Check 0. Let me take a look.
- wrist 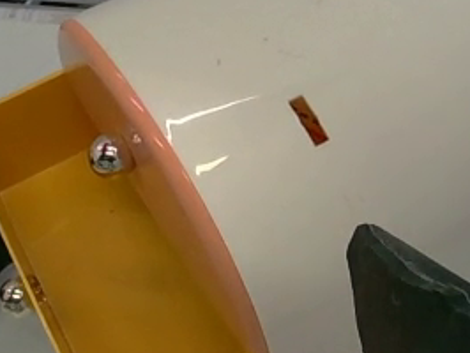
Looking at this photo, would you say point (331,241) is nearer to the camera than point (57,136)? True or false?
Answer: True
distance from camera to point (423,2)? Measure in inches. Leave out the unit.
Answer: 12.5
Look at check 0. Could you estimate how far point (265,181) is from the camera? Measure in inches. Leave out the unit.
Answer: 11.0
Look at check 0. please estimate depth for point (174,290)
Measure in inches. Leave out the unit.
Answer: 15.9
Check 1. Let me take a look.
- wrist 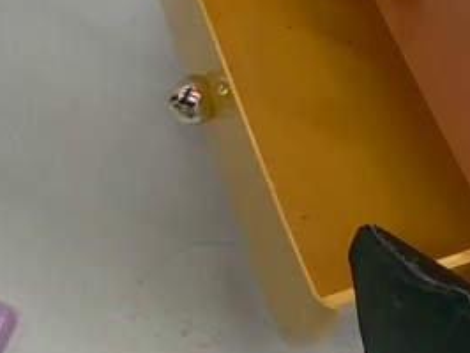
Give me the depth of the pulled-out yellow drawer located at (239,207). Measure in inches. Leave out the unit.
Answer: 12.2
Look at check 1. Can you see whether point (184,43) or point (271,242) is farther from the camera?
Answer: point (184,43)
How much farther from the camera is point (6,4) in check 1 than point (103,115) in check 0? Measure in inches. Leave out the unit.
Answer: 5.4
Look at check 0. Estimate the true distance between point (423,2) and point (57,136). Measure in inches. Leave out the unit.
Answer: 9.6
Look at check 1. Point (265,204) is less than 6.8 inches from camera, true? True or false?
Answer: False
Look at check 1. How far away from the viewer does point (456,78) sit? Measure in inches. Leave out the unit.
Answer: 9.8
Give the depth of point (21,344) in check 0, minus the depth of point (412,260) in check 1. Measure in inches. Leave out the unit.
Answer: 14.7
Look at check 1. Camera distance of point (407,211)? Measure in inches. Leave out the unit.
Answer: 13.1
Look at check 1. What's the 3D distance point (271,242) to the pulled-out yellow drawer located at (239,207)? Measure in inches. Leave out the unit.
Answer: 1.6
